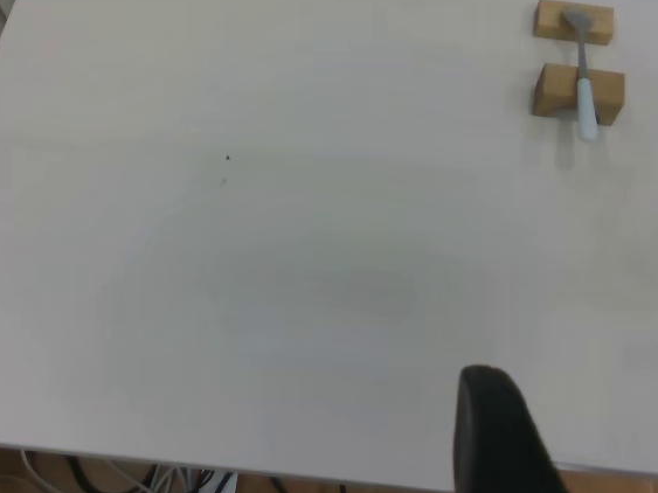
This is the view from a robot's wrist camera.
Give me the depth of pixel 340,125. Measure in centimeters. No need to be exact. Just the number. -> 56
Give me the depth of pixel 595,277. Measure in centimeters. No need to be exact. Just the number. -> 51
Give me the depth of pixel 459,243. Measure in centimeters. No need to be exact. Just the number. -> 52
Give me the depth of pixel 159,481. Measure in centimeters. No need to be exact. Just the number. -> 128
